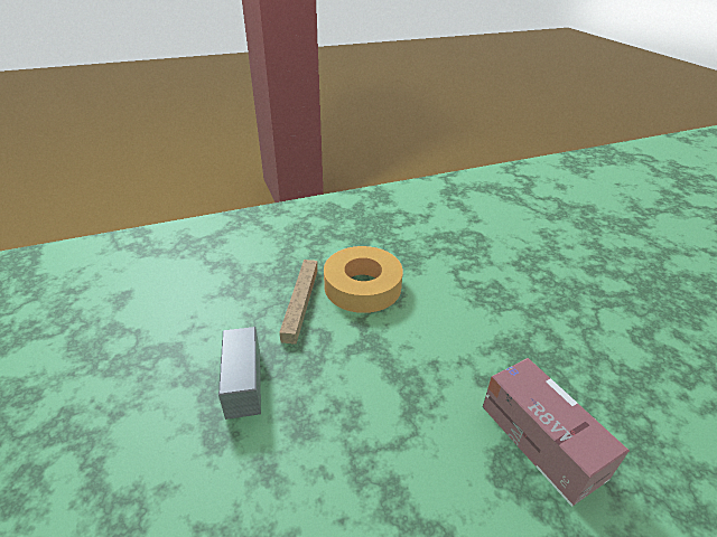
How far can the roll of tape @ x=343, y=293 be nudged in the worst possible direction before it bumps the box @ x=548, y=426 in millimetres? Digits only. 112
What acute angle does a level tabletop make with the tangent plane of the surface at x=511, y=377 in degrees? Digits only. 0
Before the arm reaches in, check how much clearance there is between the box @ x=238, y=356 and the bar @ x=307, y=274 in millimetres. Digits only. 17
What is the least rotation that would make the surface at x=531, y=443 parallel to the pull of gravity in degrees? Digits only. 0
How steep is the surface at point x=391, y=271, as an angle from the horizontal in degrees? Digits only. 0
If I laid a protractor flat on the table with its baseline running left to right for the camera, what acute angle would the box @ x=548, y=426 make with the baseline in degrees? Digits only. 61
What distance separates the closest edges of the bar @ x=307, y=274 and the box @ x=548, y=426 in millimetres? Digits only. 140
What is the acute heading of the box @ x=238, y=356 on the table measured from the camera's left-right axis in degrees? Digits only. 80
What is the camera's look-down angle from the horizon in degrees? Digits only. 38
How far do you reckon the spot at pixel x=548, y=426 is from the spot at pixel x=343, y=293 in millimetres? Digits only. 176
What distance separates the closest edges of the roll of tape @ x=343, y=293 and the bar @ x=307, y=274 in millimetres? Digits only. 9
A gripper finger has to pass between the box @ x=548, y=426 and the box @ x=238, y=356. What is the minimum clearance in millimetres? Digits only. 145
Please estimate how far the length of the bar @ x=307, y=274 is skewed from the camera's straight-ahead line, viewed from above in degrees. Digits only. 6
